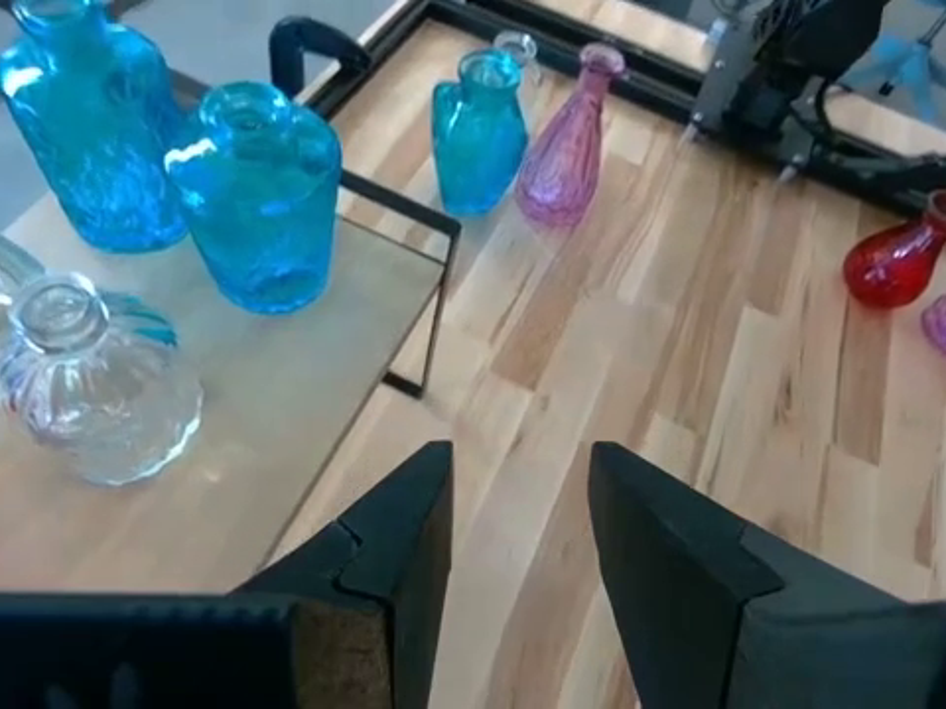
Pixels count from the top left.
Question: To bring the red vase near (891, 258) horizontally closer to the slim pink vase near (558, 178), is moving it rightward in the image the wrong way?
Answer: yes

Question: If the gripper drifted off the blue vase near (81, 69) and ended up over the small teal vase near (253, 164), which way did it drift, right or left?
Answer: right

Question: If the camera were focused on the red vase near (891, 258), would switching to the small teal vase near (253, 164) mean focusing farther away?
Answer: no

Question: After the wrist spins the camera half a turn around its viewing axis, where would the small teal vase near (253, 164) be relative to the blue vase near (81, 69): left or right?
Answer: left

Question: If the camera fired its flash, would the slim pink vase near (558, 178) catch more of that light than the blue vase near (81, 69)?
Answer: no

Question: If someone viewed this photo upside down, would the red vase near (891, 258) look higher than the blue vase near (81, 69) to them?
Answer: yes

